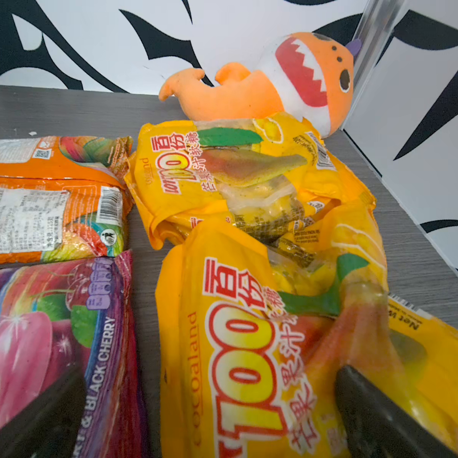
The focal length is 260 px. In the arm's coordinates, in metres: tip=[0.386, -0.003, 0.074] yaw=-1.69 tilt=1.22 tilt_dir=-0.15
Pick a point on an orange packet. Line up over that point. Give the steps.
Orange packet: pixel (13, 207)
Spot straight below the gripper: (211, 376)
Offset right in the image ~ -0.136 m
Offset up in the image ~ 0.106 m
Image right, in the arm's axes = (cos(yaw), sin(yaw)) = (cos(-1.69), sin(-1.69)) = (-0.119, -0.993)
Image up, in the arm's axes = (-sin(yaw), cos(yaw)) = (0.993, -0.119)
Move = offset right * image right + offset up * image up = -0.136 * (-0.119, -0.993) + 0.106 * (0.993, -0.119) = (0.121, 0.122) m
Goal = tip + move = (0.386, -0.003) + (0.121, 0.122) = (0.507, 0.119) m
Length of the move = sqrt(0.121**2 + 0.122**2) = 0.172 m
Lined up already (within 0.02 m)? 0.172 >= 0.02, so no
